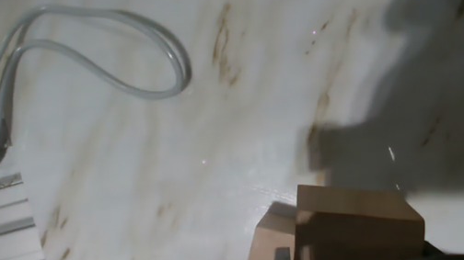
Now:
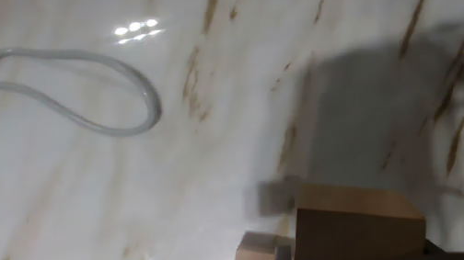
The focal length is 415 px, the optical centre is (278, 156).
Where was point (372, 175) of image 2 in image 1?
[409, 150]
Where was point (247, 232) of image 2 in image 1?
[273, 202]
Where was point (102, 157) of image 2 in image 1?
[136, 119]
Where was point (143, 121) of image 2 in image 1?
[172, 85]
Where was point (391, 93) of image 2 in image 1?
[442, 58]
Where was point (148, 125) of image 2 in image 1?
[178, 89]
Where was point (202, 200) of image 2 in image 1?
[230, 167]
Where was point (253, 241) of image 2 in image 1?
[279, 210]
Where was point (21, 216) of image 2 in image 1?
[67, 171]
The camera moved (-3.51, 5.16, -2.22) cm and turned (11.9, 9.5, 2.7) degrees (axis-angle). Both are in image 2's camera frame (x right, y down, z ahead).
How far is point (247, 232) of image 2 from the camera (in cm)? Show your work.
Match in image 1: (273, 202)
Lens distortion: small
Without the rotation = (273, 202) rotated by (-11.9, -9.5, -2.7) degrees = (206, 296)
Disparity in y = 296 - 232 = 64 px
Pixels from centre = 296 - 156 = 140 px
Depth = (focal length * move down - pixels from centre * move ahead) / disparity = (415 * 5.16 - 140 * (-2.22)) / 64 = (2141.4 - (-310.8)) / 64 = 2452.2 / 64 = 38.3 cm
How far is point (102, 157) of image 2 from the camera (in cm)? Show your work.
Match in image 1: (136, 119)
Lens distortion: small
Without the rotation = (136, 119) rotated by (-11.9, -9.5, -2.7) degrees = (53, 215)
Disparity in y = 215 - 157 = 58 px
Pixels from centre = 215 - 156 = 59 px
Depth = (focal length * move down - pixels from centre * move ahead) / disparity = (415 * 5.16 - 59 * (-2.22)) / 58 = (2141.4 - (-130.98)) / 58 = 2272.38 / 58 = 39.2 cm
